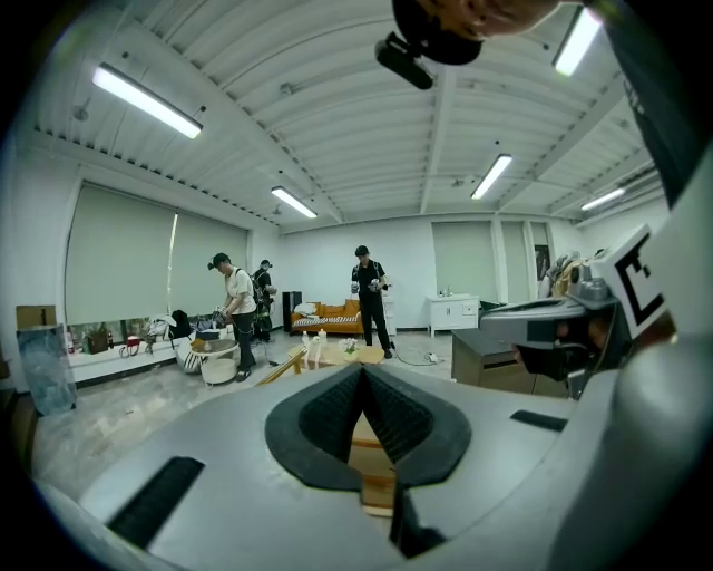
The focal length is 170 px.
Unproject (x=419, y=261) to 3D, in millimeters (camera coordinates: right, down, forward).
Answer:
(1323, -478, 3598)

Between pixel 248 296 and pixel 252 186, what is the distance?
195.8cm

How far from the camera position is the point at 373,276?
2.30 metres

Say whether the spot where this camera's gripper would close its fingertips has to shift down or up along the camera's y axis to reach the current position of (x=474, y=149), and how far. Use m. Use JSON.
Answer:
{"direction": "up", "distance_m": 1.833}

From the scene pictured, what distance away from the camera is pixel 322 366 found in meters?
1.40

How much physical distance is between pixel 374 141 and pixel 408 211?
2.02m

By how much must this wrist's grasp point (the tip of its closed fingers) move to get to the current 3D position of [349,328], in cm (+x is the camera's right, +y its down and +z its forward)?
(-21.9, 86.7, 322.6)

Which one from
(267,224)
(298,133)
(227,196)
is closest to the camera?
(298,133)

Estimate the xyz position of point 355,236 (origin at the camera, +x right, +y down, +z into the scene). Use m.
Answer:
(-0.090, -1.104, 3.942)

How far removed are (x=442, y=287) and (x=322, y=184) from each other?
3214 mm

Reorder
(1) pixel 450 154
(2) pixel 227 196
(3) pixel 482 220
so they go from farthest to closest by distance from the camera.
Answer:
(3) pixel 482 220 > (2) pixel 227 196 > (1) pixel 450 154

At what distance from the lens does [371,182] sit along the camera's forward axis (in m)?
2.60

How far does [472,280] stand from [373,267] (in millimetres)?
2641

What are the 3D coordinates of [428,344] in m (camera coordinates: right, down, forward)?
(1.233, 1.098, 2.807)

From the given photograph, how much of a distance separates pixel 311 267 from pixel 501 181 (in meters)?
4.51

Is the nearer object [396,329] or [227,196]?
[227,196]

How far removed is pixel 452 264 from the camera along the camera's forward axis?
11.567 feet

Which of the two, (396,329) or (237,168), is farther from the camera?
(396,329)

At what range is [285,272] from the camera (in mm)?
4361

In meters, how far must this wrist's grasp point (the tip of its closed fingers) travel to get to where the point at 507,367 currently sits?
0.98

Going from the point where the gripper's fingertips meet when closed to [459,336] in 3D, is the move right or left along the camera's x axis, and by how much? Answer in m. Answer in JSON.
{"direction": "right", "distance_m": 0.641}

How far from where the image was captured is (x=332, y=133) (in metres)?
1.53

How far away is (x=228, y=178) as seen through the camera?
2.02m

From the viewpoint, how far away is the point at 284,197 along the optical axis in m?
2.26

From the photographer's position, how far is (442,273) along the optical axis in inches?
140.48

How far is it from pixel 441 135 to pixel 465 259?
2.80 metres

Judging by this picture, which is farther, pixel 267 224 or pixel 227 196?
pixel 267 224
